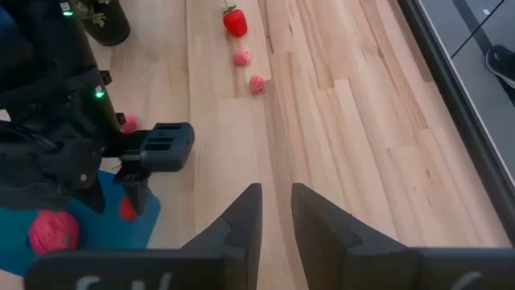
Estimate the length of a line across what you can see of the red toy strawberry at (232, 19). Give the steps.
Actual size ~ 3.7 cm
Endpoints: (224, 19), (245, 19)
Size in pixels = 245 - 224 = 21 px
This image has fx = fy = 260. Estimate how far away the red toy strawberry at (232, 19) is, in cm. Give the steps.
Distance from the camera = focal length * actual size / size in pixels = 260 * 3.7 / 21 = 45.8 cm
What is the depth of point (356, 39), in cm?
44.7
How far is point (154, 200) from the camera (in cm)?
34.5
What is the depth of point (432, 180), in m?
0.352
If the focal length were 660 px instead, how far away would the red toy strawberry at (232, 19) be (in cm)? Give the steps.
Distance from the camera = focal length * actual size / size in pixels = 660 * 3.7 / 21 = 116.3 cm
